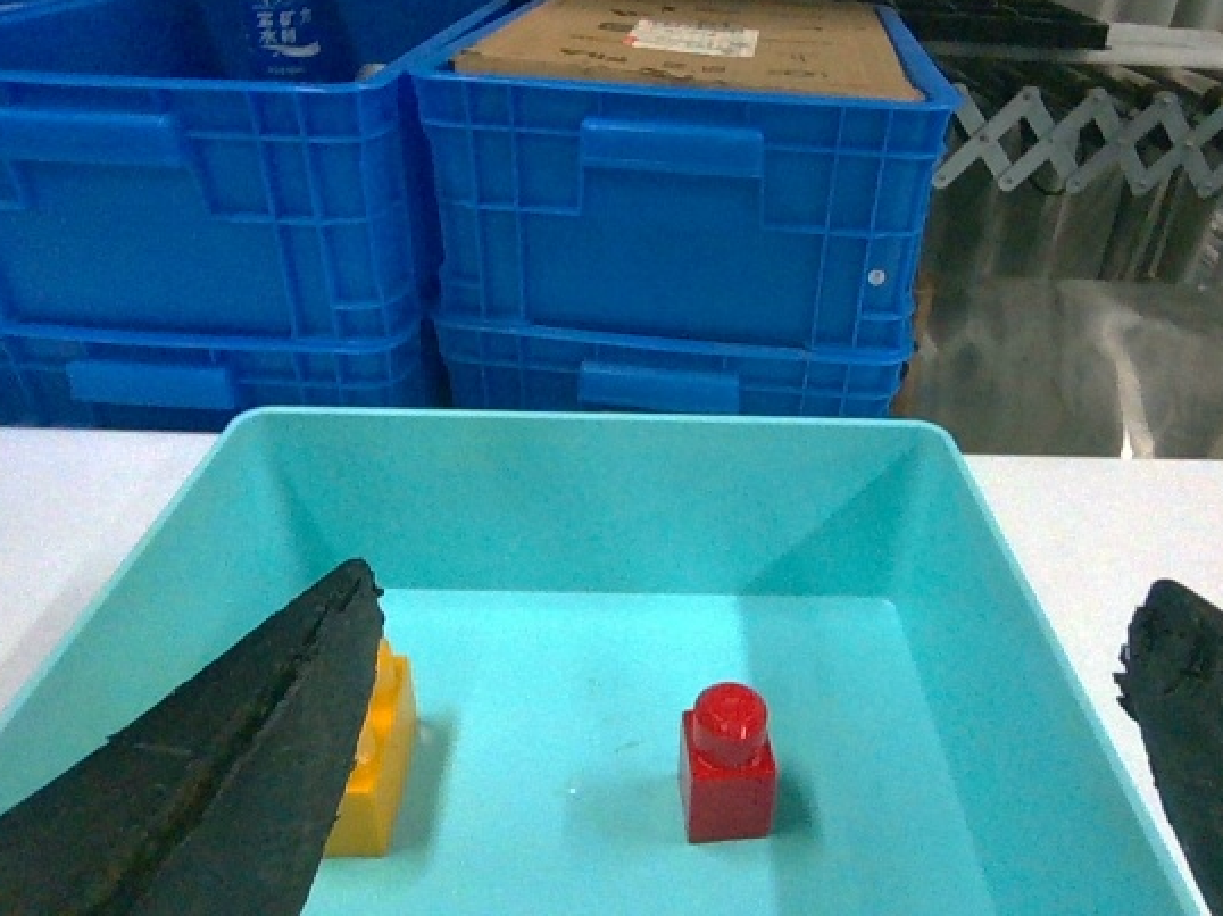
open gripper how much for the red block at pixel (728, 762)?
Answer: Roughly 3.2 centimeters.
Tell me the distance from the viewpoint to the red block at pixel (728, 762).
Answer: Roughly 31.3 centimeters.
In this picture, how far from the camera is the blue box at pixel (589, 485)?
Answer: Roughly 41.5 centimeters.
